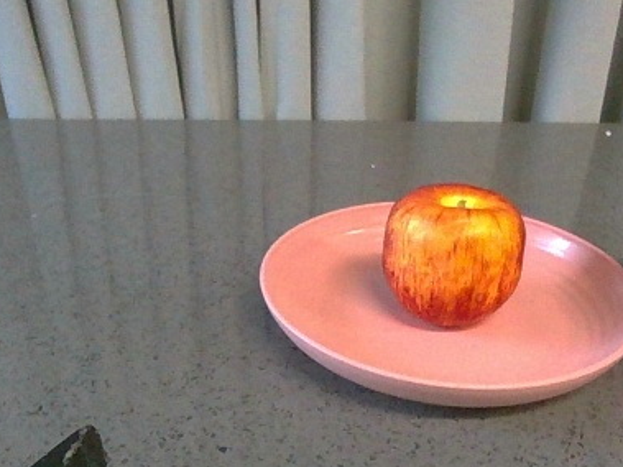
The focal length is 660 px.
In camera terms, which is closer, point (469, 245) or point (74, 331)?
point (469, 245)

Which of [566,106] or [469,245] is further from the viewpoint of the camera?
[566,106]

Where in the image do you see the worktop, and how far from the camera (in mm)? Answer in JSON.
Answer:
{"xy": [32, 305], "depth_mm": 359}

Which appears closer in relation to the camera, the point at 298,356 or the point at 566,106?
the point at 298,356

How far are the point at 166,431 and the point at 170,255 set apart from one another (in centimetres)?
17.0

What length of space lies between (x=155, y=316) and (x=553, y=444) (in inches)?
8.14

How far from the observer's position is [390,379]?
0.259 m

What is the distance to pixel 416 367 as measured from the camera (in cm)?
30.1

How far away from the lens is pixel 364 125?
0.711 metres

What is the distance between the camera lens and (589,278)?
346 millimetres

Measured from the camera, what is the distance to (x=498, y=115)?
0.735m

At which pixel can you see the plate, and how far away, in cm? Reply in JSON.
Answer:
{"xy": [327, 311], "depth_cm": 34.0}

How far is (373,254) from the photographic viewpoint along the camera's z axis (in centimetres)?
39.6

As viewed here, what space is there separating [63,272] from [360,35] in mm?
424

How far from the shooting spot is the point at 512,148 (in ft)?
2.115

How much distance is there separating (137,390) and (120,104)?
498 mm

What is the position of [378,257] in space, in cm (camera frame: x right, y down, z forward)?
(4.0, 1.5, 39.3)

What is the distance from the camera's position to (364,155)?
24.28 inches

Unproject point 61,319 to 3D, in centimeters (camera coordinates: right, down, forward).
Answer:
(-13.3, 4.6, 34.6)
